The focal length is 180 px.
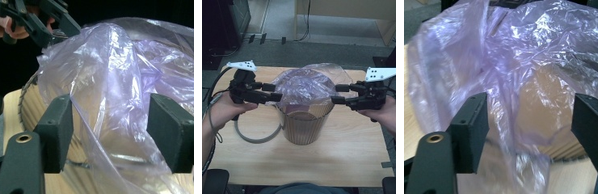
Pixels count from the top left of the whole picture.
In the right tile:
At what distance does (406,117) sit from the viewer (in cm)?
37.8

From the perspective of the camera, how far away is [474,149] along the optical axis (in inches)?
2.78

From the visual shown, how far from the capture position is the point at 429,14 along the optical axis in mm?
1736

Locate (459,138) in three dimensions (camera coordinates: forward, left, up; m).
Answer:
(0.067, 0.015, -0.016)

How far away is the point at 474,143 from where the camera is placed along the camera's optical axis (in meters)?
0.071

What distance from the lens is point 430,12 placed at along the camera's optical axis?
176.5 centimetres

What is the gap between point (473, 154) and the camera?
0.068m

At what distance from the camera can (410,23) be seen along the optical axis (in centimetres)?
159.6

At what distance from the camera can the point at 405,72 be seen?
1.470 ft
